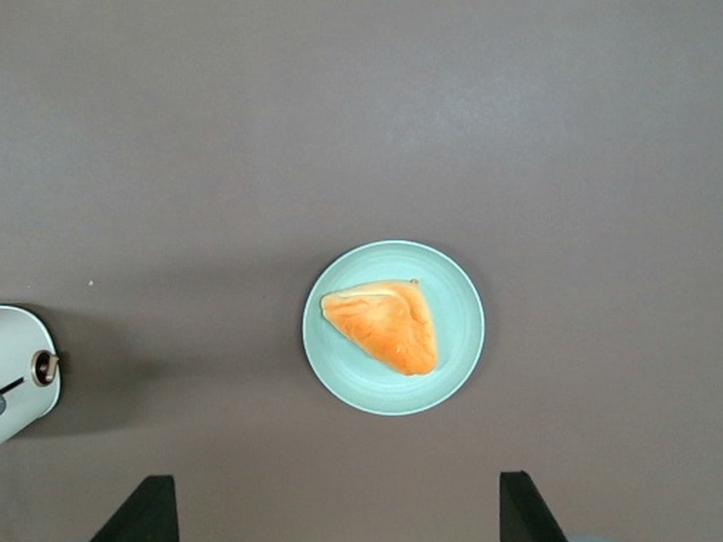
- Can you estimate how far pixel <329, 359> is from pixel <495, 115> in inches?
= 12.7
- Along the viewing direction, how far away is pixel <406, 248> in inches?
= 23.7
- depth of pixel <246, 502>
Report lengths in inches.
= 26.1
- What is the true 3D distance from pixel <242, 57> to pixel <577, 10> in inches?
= 14.0
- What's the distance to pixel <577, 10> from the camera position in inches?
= 22.4
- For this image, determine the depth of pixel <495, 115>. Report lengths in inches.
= 23.1
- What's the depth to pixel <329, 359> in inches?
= 24.4
